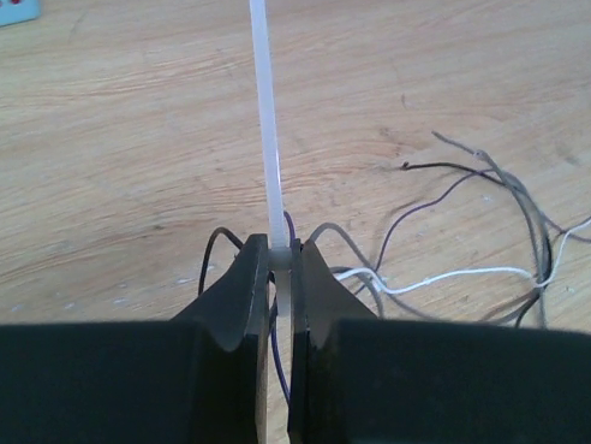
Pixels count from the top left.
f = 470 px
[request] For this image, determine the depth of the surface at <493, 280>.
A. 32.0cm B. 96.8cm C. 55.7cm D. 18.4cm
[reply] A.
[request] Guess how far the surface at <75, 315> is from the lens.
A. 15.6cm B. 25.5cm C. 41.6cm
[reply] B.
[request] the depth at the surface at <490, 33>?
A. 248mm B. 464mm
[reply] B.
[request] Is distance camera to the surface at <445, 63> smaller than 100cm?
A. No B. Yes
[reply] B.
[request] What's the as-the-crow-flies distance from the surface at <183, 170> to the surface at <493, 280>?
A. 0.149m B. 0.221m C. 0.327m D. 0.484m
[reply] B.
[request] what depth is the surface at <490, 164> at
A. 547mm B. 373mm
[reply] B.
